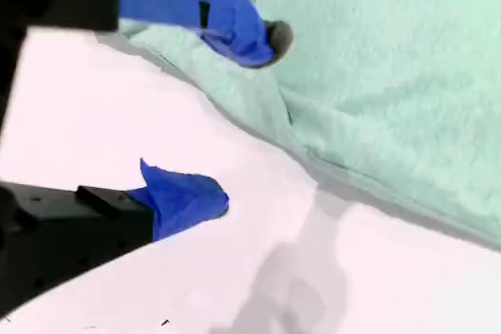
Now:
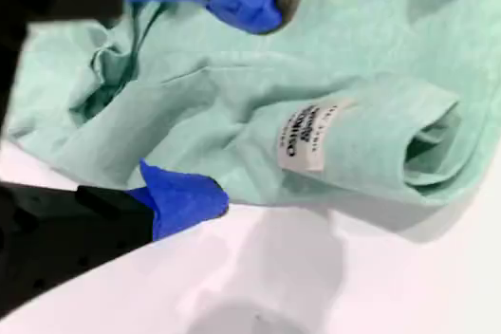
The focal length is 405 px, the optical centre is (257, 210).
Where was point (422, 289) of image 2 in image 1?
out of view
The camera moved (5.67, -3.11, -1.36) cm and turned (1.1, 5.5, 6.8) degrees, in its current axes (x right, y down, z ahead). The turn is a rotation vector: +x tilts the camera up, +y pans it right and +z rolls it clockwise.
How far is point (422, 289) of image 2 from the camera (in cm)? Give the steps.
Same point in image 1: out of view, so can't triangulate
Depth: about 13.0 cm
